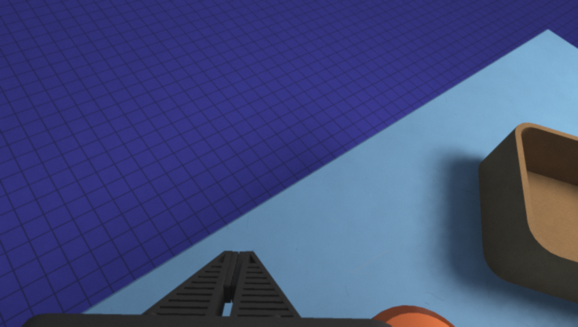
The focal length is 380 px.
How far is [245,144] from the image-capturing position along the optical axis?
113.6 cm

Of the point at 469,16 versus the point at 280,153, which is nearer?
the point at 280,153

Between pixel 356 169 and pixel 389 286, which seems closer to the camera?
pixel 389 286

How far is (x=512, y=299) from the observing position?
0.31 m

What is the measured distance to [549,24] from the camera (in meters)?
1.84

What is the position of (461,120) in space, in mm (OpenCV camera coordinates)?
(190, -47, 423)

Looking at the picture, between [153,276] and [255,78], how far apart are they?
109.3 centimetres

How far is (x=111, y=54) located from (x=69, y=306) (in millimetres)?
804

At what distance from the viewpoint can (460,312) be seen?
0.975 feet

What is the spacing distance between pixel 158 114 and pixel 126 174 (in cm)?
22.1

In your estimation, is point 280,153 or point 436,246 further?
point 280,153

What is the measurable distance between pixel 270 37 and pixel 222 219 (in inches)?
30.59

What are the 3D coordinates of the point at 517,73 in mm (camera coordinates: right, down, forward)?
(294, -115, 491)

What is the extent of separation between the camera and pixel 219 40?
4.534 feet

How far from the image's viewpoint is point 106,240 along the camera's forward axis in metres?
0.91

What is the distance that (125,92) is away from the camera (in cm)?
117.3

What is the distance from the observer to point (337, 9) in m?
1.62
